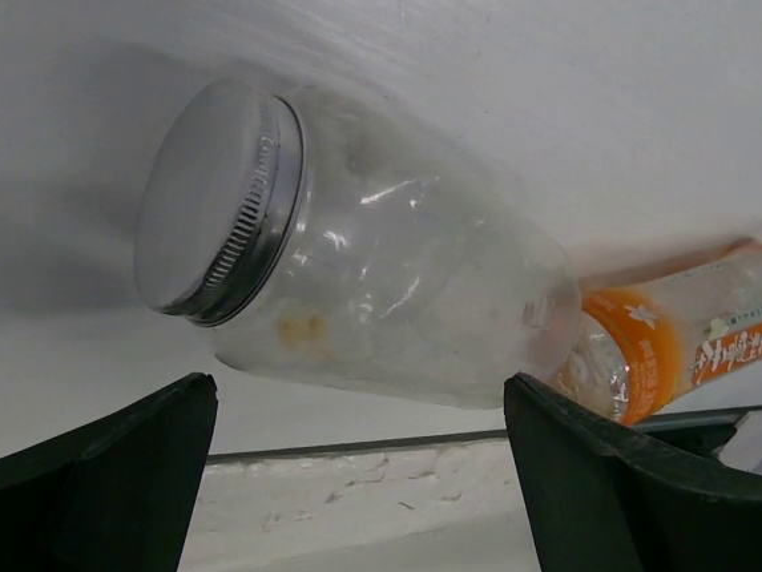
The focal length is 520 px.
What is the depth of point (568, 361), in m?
0.24
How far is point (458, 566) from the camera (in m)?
0.44
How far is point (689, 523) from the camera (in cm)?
6.3
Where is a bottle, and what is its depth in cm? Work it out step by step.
Location: (673, 333)
Endpoints: (663, 278), (697, 386)
Size in the image = √((697 − 663)² + (386 − 278)²) = 113 px
True size ≈ 5.4 cm
Depth = focal length × true size ÷ size in the image = 520 × 5.4 ÷ 113 = 24.8 cm
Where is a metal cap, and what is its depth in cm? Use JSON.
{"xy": [218, 206], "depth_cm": 10.5}
